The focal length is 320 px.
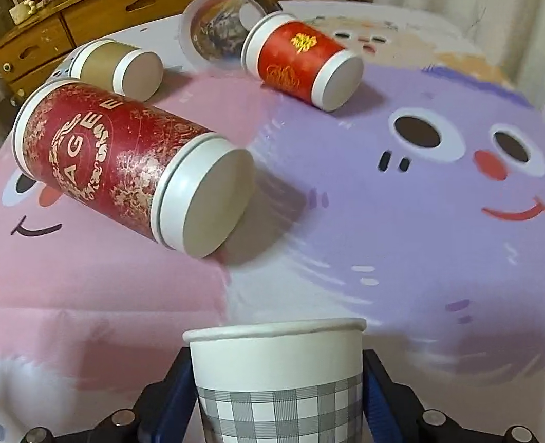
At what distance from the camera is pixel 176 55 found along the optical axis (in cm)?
34.8

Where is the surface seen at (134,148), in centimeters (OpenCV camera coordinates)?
(-6.7, -3.8, 14.3)

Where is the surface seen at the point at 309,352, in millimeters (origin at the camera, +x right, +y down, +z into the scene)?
(10, 35, 79)

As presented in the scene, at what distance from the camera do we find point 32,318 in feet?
0.562

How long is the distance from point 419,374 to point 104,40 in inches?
16.08

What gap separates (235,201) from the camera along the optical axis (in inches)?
6.95

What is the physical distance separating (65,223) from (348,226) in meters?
0.212

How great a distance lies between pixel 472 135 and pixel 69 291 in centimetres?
34.7

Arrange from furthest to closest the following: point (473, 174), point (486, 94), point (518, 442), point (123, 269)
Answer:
1. point (486, 94)
2. point (473, 174)
3. point (123, 269)
4. point (518, 442)

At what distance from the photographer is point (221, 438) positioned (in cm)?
7.8

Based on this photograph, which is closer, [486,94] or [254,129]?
[254,129]

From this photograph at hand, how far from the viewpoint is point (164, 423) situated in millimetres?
70

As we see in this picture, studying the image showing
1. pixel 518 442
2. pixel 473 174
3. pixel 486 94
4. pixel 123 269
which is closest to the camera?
pixel 518 442

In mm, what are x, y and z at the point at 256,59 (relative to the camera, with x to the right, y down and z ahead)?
(-13, -136, 238)

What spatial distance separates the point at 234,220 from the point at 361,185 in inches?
3.48

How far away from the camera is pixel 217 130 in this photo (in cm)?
25.0

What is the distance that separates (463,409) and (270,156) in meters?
0.205

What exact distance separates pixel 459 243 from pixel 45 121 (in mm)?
280

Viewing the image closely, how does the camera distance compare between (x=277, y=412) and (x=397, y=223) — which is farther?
(x=397, y=223)

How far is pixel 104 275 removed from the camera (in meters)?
0.185

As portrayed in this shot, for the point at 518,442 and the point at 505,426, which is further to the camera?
the point at 505,426

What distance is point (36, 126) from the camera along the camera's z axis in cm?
16.3

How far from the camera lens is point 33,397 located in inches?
5.51
